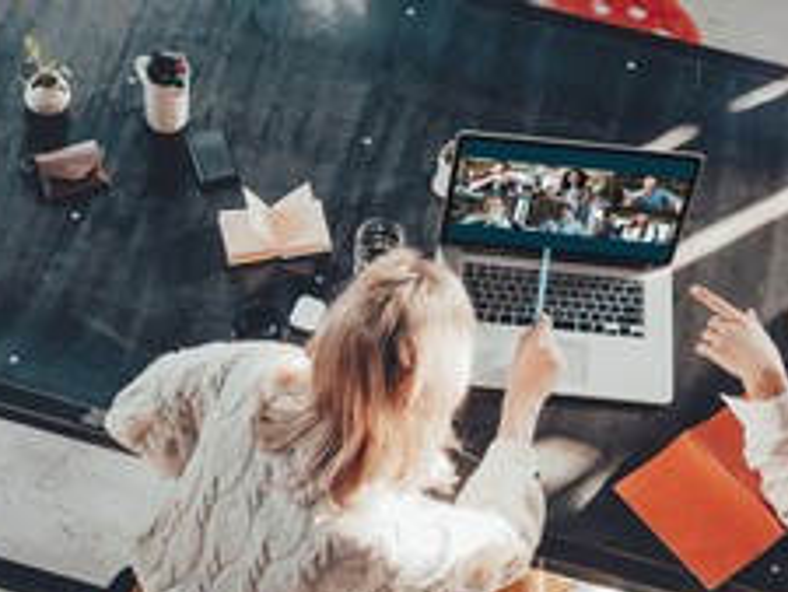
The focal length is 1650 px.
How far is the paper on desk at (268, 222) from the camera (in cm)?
253.9
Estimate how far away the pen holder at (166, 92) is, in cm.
257.4
